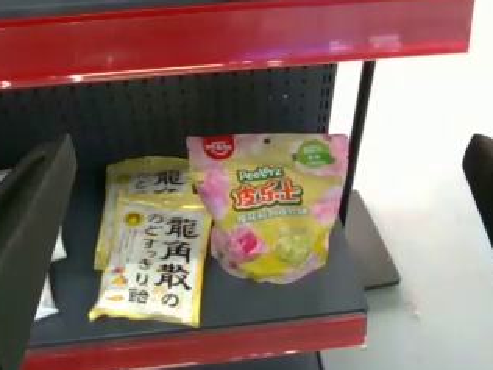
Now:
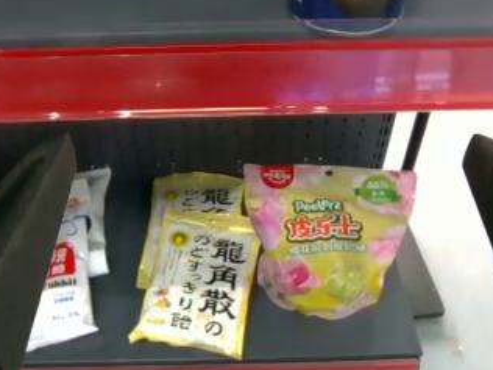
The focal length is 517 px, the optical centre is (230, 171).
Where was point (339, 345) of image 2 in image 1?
[291, 306]
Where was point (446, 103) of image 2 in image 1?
[352, 57]
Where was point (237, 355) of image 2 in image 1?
[195, 323]
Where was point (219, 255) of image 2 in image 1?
[173, 231]
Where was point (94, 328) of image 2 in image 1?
[54, 310]
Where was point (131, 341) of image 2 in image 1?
[91, 318]
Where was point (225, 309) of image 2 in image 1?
[181, 282]
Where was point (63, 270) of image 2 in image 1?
hidden
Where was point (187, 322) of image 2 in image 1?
[145, 296]
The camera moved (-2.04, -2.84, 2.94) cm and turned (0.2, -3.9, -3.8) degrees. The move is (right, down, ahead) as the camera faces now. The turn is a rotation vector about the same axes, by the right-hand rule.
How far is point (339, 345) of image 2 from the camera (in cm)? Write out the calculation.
In image 1: (291, 306)
Lens distortion: small
Corrected for the turn = (291, 306) rotated by (-0.2, 3.9, 3.8) degrees = (318, 314)
Parallax in y = 314 − 345 = -31 px
Pixels from centre = 314 − 171 = 143 px
Depth = (focal length × move down − pixels from centre × move ahead) / parallax = (517 × (-2.84) − 143 × 2.94) / (-31) = (-1468.28 − 420.42) / (-31) = -1888.7 / (-31) = 60.9 cm
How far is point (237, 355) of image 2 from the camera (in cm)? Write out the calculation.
In image 1: (195, 323)
Lens distortion: small
Corrected for the turn = (195, 323) rotated by (-0.2, 3.9, 3.8) degrees = (220, 323)
Parallax in y = 323 − 355 = -32 px
Pixels from centre = 323 − 171 = 152 px
Depth = (focal length × move down − pixels from centre × move ahead) / parallax = (517 × (-2.84) − 152 × 2.94) / (-32) = (-1468.28 − 446.88) / (-32) = -1915.16 / (-32) = 59.8 cm
